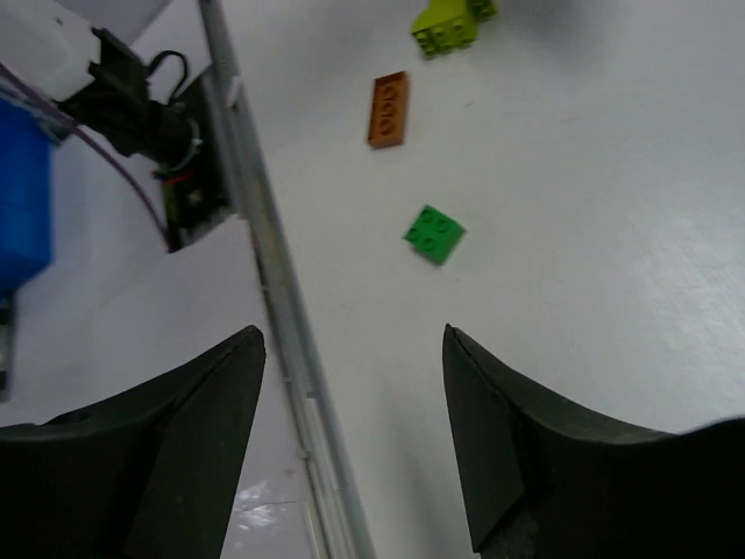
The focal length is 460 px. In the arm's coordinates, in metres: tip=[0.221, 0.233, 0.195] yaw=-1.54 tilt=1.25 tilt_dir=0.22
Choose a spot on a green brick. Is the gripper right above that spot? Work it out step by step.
Green brick: pixel (435, 233)
Where the gripper would land: (502, 387)
Offset right in the picture ≈ -0.034 m
Offset up in the picture ≈ 0.110 m
Picture right, in the arm's axes = (cos(yaw), sin(yaw)) = (cos(-1.54), sin(-1.54)) = (0.031, -1.000)
Picture up, in the arm's axes = (-sin(yaw), cos(yaw)) = (1.000, 0.031)
Move = offset right × picture right + offset up × picture up = -0.034 × (0.031, -1.000) + 0.110 × (1.000, 0.031) = (0.109, 0.037) m
Target = tip + move = (0.221, 0.233) + (0.109, 0.037) = (0.330, 0.270) m
Length of the move = √(0.109² + 0.037²) = 0.115 m
Lined up (within 0.02 m)? 0.115 ≥ 0.02, so no
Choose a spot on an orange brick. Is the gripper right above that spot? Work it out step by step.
Orange brick: pixel (389, 110)
Where the gripper would land: (502, 387)
Offset right in the picture ≈ -0.074 m
Offset up in the picture ≈ 0.238 m
Picture right, in the arm's axes = (cos(yaw), sin(yaw)) = (cos(-1.54), sin(-1.54)) = (0.031, -1.000)
Picture up, in the arm's axes = (-sin(yaw), cos(yaw)) = (1.000, 0.031)
Move = offset right × picture right + offset up × picture up = -0.074 × (0.031, -1.000) + 0.238 × (1.000, 0.031) = (0.236, 0.081) m
Target = tip + move = (0.221, 0.233) + (0.236, 0.081) = (0.457, 0.314) m
Length of the move = √(0.236² + 0.081²) = 0.250 m
Lined up (within 0.02 m)? 0.250 ≥ 0.02, so no
